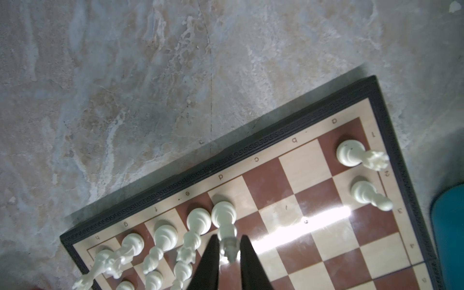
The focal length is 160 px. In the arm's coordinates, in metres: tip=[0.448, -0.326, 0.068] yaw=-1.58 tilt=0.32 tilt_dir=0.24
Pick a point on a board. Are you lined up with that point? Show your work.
Board: pixel (326, 250)
Where the gripper would land: (227, 243)
Gap right in the picture: about 0.079 m
Gap up in the picture: about -0.033 m
Picture right, in the arm's axes = (cos(yaw), sin(yaw)) = (cos(-1.58), sin(-1.58)) = (-0.009, -1.000)
Picture up, in the arm's axes = (-sin(yaw), cos(yaw)) = (1.000, -0.009)
Move = gap right * picture right + gap up * picture up = 0.079 * (-0.009, -1.000) + (-0.033) * (1.000, -0.009) = (-0.034, -0.079) m
Target = tip + move = (0.448, -0.326) + (-0.034, -0.079) = (0.414, -0.405) m
Length of the move = sqrt((-0.034)^2 + (-0.079)^2) = 0.086 m
Lined up (within 0.02 m)? 0.086 >= 0.02, so no
